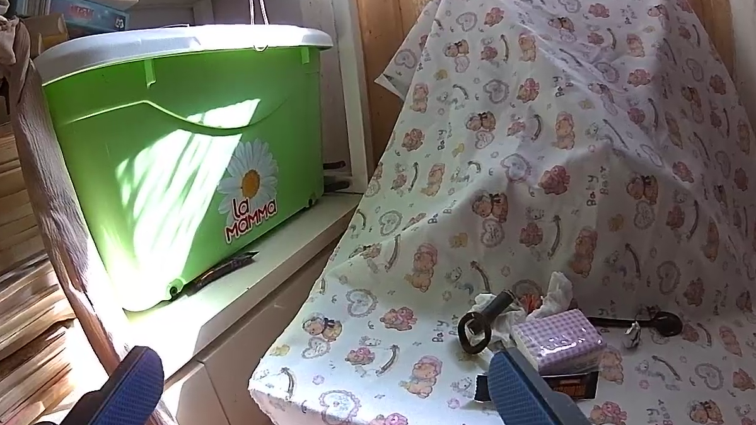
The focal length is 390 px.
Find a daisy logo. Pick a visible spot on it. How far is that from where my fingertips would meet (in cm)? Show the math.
Where the fingertips would meet: pixel (322, 337), depth ≈ 13.1 cm
Daisy logo: pixel (247, 187), depth ≈ 47.0 cm
Ahead = object depth - fingertip depth = 47.0 - 13.1 = 33.9 cm
Right of the fingertips ≈ -9.3 cm
Down from the fingertips ≈ -9.5 cm
Distance = sqrt(ahead^2 + right^2 + down^2) = sqrt(33.9^2 + (-9.3)^2 + (-9.5)^2) = 36.4 cm
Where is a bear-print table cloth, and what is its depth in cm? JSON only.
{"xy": [572, 130], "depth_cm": 33.1}
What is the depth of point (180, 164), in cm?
36.9
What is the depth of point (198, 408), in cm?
36.4
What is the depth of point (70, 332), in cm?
28.4
